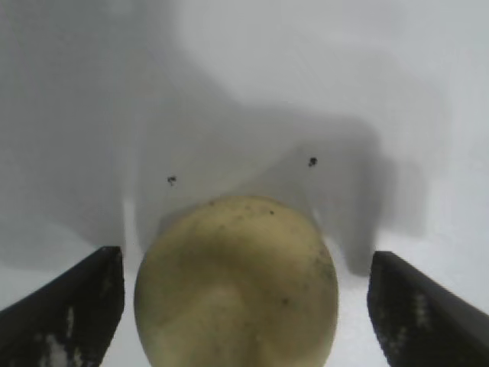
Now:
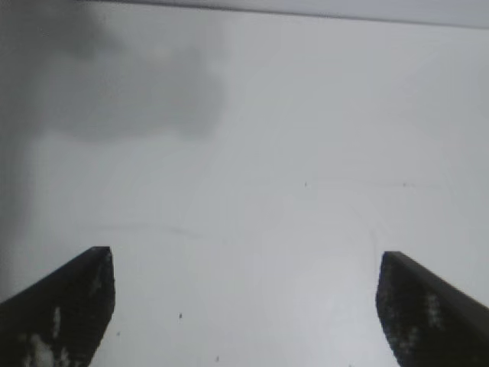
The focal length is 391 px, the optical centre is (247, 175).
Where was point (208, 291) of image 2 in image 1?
[337, 114]
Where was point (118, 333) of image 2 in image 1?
[140, 177]
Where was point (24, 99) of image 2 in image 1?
out of view
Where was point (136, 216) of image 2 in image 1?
out of view
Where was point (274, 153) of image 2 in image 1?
out of view
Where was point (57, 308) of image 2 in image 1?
on the gripper
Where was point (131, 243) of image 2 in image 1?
out of view
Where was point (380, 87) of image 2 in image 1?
out of view
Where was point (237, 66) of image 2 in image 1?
out of view
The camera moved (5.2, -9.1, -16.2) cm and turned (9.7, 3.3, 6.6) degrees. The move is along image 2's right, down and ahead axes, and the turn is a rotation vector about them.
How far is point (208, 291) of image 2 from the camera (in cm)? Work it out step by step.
Same point in image 1: (337, 114)
Lens distortion: small
With the camera's turn undone = (337, 114) rotated by (-9.7, -3.3, -6.6) degrees = (309, 172)
Shift in y = 172 - 291 = -119 px
Pixels from centre = 172 - 175 = -3 px
Depth = (focal length * move down - pixels from centre * move ahead) / shift = (391 * (-9.1) - (-3) * (-16.2)) / (-119) = (-3558.1 - 48.6) / (-119) = -3606.7 / (-119) = 30.3 cm
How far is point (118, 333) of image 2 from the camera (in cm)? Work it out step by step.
Same point in image 1: (140, 177)
Lens distortion: small
With the camera's turn undone = (140, 177) rotated by (-9.7, -3.3, -6.6) degrees = (118, 259)
Shift in y = 259 - 333 = -74 px
Pixels from centre = 259 - 175 = 84 px
Depth = (focal length * move down - pixels from centre * move ahead) / shift = (391 * (-9.1) - 84 * (-16.2)) / (-74) = (-3558.1 - (-1360.8)) / (-74) = -2197.3 / (-74) = 29.7 cm
